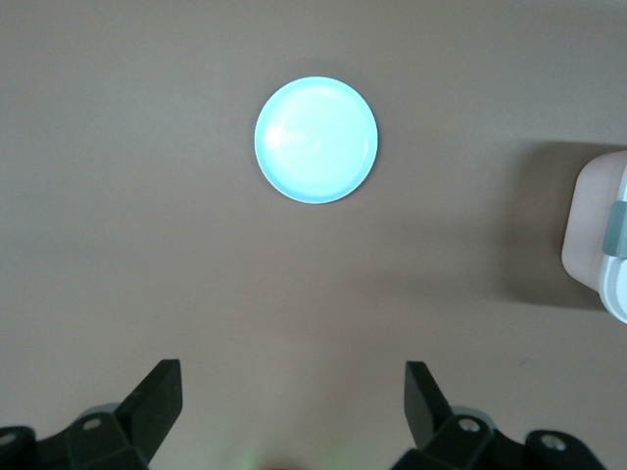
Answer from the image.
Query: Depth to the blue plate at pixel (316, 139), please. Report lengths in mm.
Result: 578 mm.
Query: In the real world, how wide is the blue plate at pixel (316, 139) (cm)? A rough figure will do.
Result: 18 cm.
